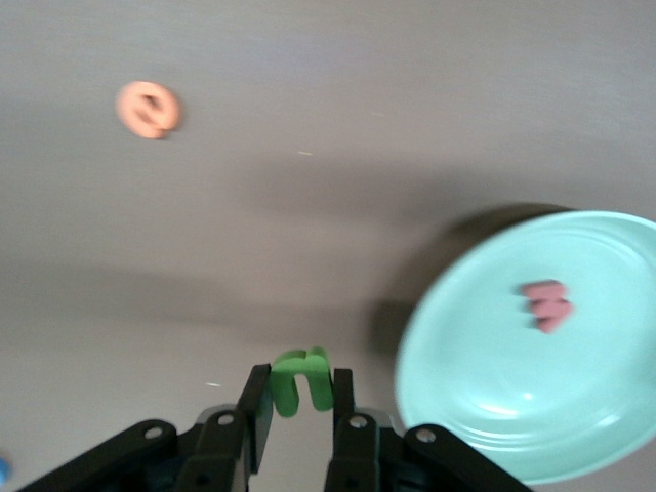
**Question:** Depth reading at the spot at pixel (636,247), in meters? Roughly is fine. Answer in JSON.
**Answer:** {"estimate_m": 0.23}

**Question:** What's the front-to-back distance from the spot at pixel (116,92) to the green plate at pixel (574,410), relative to the camera, in meters? Roughly is fine. Answer in JSON.
**Answer:** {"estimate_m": 0.08}

**Question:** I want to know how far the spot at pixel (105,301) is from the camera. Use meters. Roughly is fine. Answer in JSON.
**Answer:** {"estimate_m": 0.24}

**Question:** Please report the distance between the lens and the spot at pixel (180,15). Use meters. Roughly is fine. Answer in JSON.
**Answer:** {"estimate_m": 0.19}

